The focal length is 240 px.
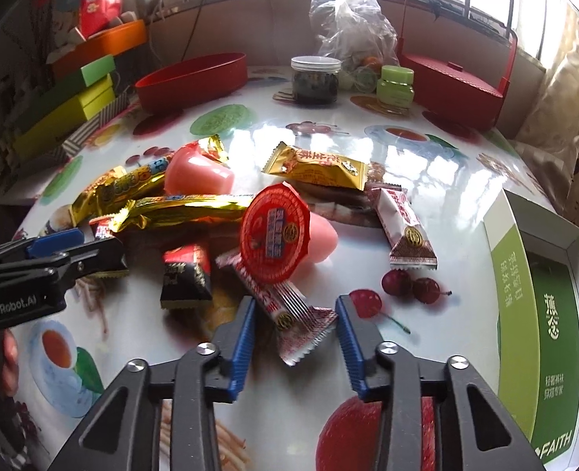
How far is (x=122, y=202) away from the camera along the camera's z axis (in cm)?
17.3

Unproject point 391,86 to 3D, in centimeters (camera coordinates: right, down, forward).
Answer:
(14.0, -20.9, 26.8)

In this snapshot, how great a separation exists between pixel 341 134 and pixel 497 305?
21.8 cm

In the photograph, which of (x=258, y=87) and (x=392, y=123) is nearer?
(x=392, y=123)

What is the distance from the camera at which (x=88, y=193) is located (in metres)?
0.17

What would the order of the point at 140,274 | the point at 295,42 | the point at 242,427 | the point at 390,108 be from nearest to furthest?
the point at 242,427 < the point at 140,274 < the point at 390,108 < the point at 295,42

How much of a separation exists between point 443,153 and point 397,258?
182mm

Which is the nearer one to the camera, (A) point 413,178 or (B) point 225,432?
(B) point 225,432

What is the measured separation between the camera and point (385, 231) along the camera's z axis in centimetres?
14.9

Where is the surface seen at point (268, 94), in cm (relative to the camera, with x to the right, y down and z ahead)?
(-3.3, -21.5, 32.4)

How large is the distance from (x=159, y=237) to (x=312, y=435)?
16.1 centimetres

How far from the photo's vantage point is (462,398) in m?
0.04

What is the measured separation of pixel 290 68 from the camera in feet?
1.46

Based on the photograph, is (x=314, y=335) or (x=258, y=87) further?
(x=258, y=87)

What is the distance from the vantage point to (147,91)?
28.7 cm

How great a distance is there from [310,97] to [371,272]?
0.871 ft

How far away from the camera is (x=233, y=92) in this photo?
344 millimetres

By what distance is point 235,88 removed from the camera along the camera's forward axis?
346mm

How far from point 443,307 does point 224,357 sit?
0.12 metres

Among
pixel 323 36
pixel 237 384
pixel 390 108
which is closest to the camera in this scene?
pixel 237 384

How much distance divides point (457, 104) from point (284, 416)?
1.437ft

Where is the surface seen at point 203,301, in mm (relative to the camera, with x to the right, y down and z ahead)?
(-46, 35, 118)

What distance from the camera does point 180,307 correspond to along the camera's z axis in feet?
0.40
